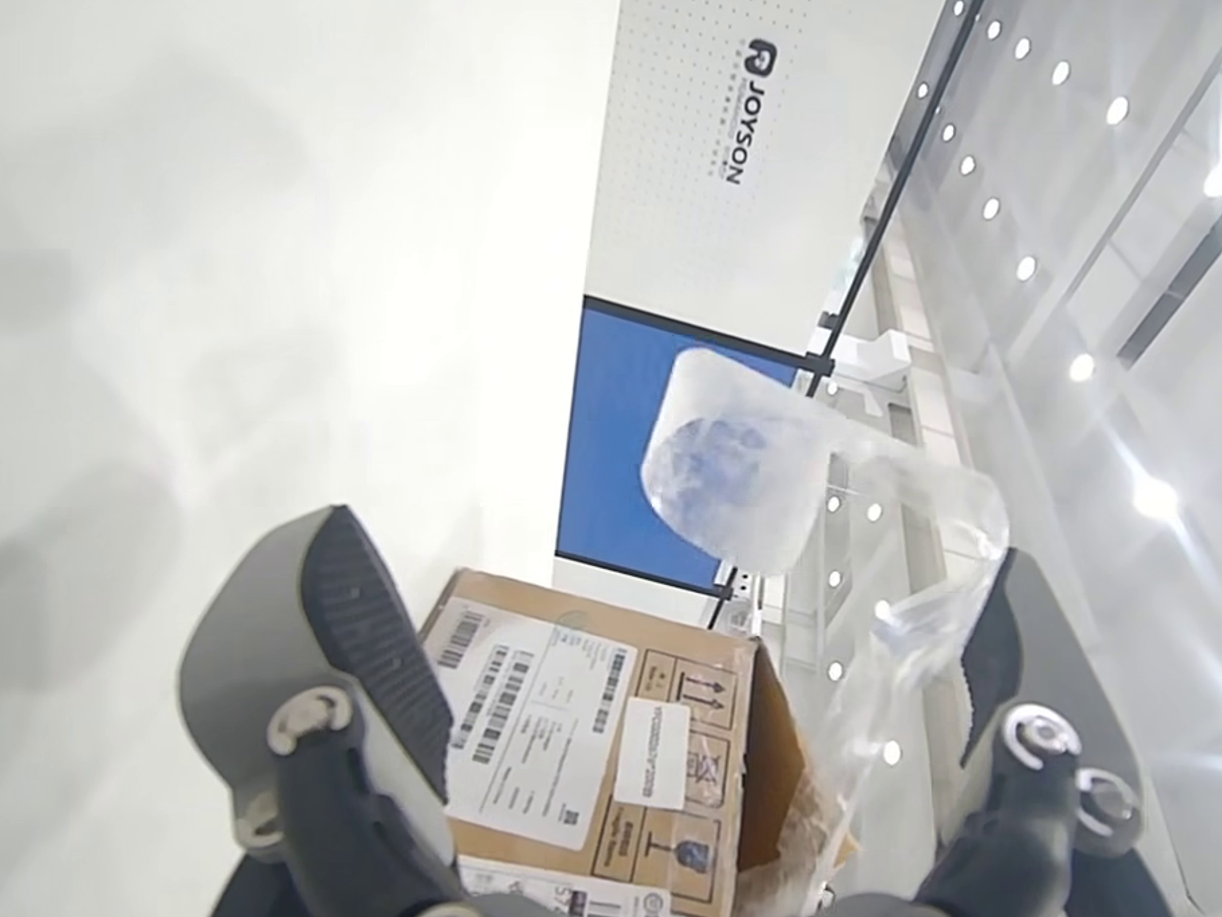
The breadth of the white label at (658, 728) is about one inch.
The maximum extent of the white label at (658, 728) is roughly two inches.
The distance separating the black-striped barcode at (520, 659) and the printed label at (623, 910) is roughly five inches.
